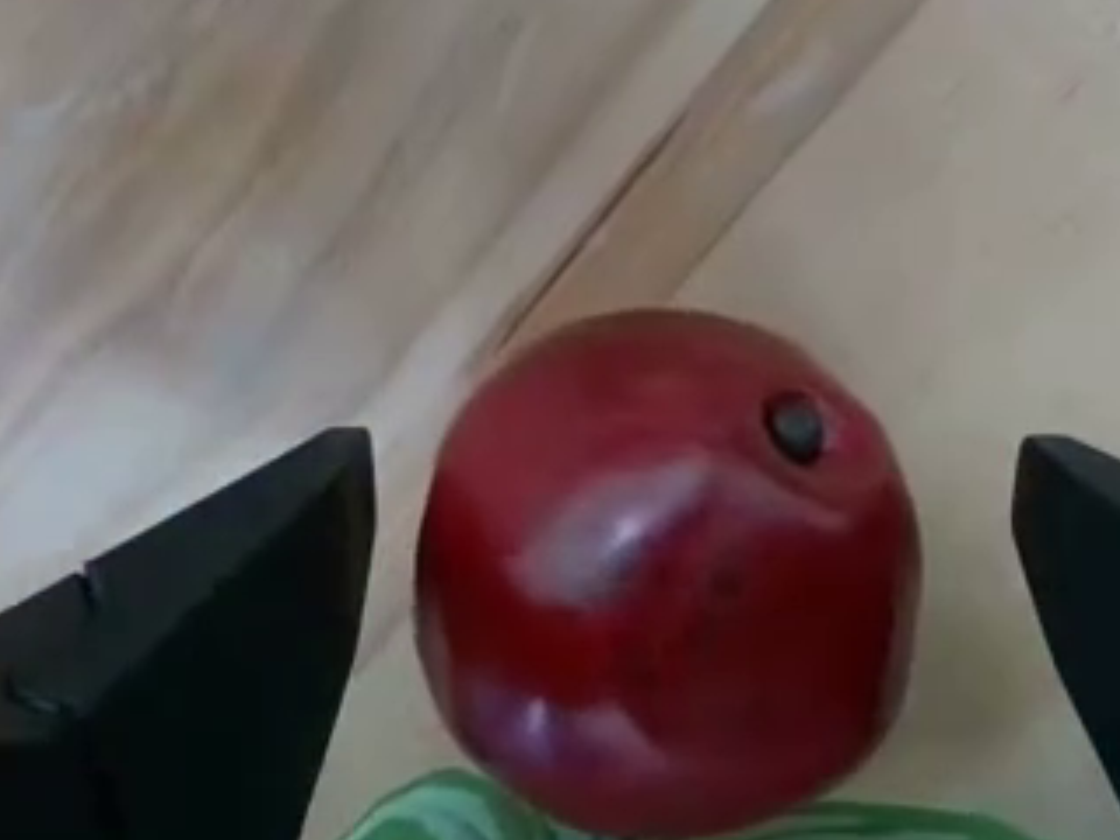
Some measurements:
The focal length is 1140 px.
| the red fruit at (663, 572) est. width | 45 millimetres |
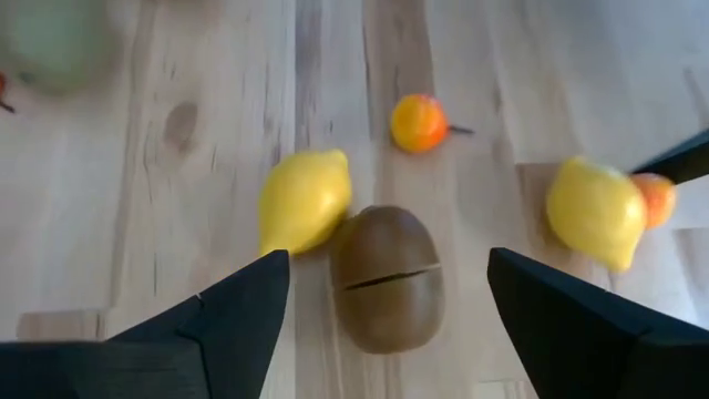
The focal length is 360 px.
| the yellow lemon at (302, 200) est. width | 43 millimetres |
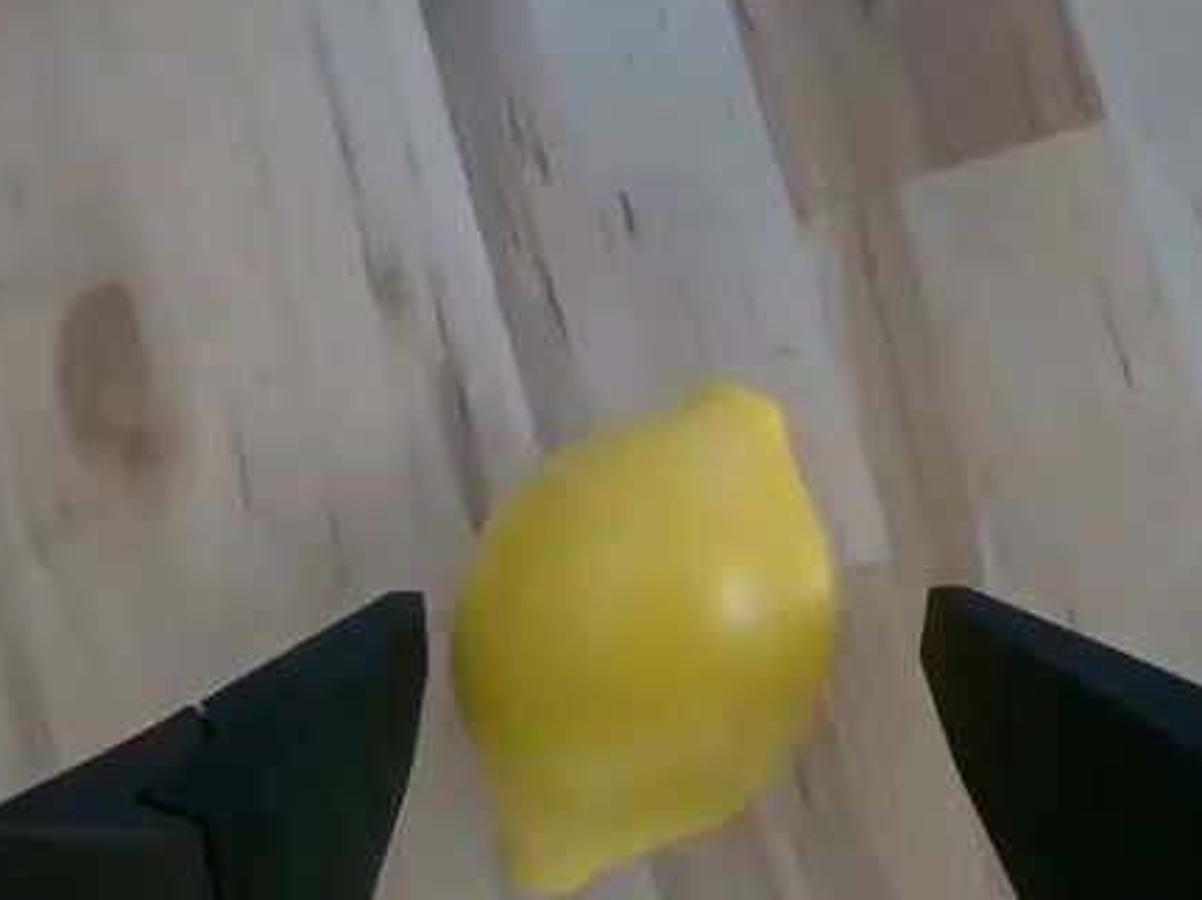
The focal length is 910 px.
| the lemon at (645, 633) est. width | 46 millimetres |
